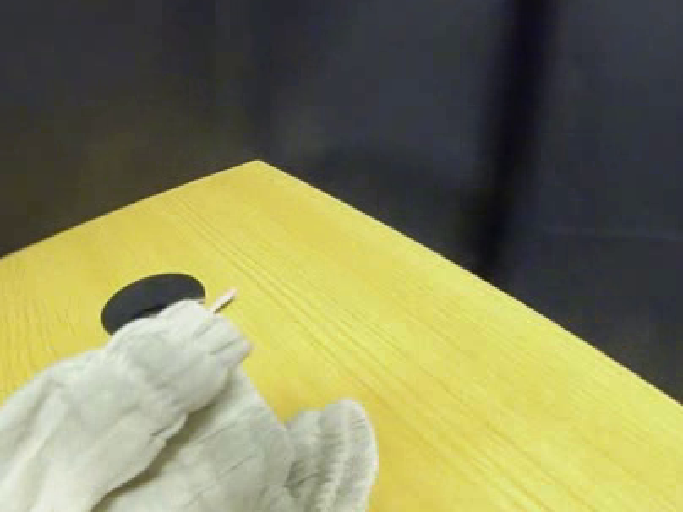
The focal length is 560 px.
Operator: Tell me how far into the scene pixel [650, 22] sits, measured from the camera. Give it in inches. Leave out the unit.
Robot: 11.4
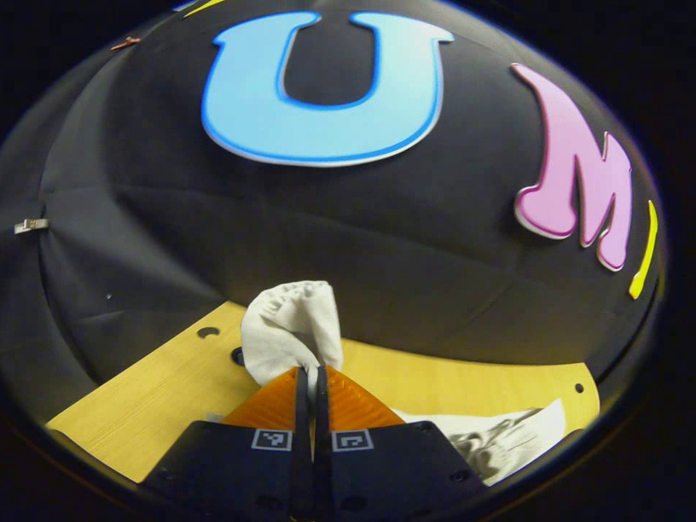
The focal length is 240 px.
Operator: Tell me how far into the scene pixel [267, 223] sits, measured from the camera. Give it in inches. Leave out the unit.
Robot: 11.6
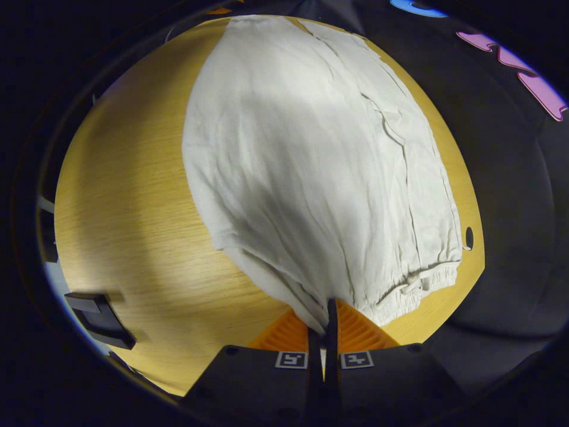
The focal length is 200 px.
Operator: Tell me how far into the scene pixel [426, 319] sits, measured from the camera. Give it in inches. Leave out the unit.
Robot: 6.6
